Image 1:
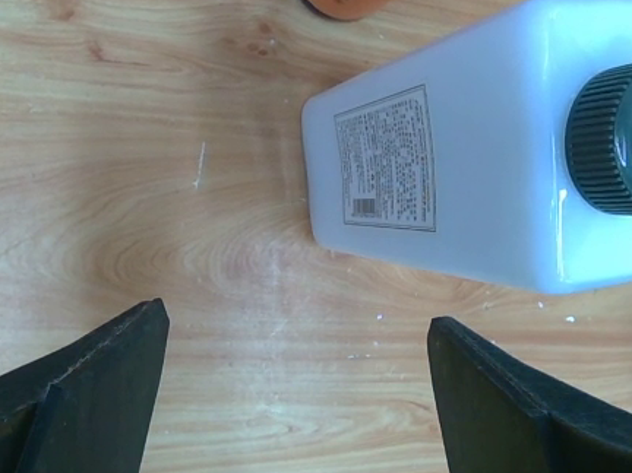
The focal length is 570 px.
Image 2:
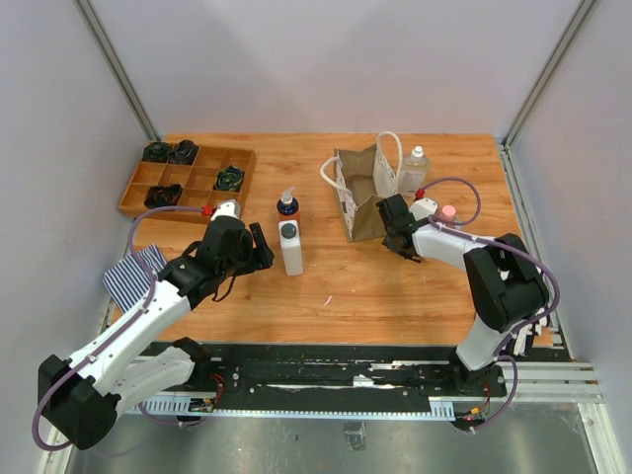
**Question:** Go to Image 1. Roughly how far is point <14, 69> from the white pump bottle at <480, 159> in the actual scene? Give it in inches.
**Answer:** Just about 7.7 inches.

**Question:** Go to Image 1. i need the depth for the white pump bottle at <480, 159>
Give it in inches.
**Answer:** Estimated at 6.2 inches.

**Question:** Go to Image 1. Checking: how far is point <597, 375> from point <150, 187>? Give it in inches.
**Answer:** ~11.8 inches

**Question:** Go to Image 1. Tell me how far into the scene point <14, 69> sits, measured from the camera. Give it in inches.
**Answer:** Estimated at 9.3 inches.

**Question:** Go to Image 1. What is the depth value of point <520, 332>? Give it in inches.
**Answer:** It's 13.5 inches away.

